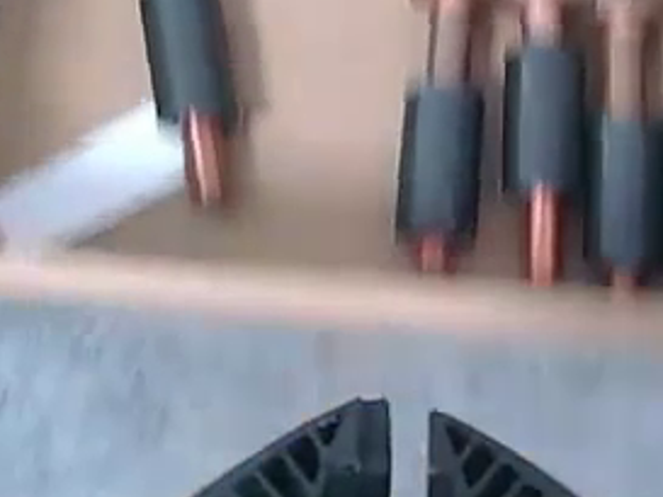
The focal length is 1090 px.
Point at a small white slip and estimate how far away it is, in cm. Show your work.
Position in the image: (81, 185)
Endpoints: (69, 150), (109, 230)
Span in pixels = sqrt((109 - 69)^2 + (230 - 150)^2) = 89 px
Actual span ≈ 2.1 cm
Depth = focal length * actual span / span in pixels = 1090 * 2.1 / 89 = 25.7 cm
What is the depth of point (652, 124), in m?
0.237
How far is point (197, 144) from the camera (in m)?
0.245
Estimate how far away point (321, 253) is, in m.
0.247
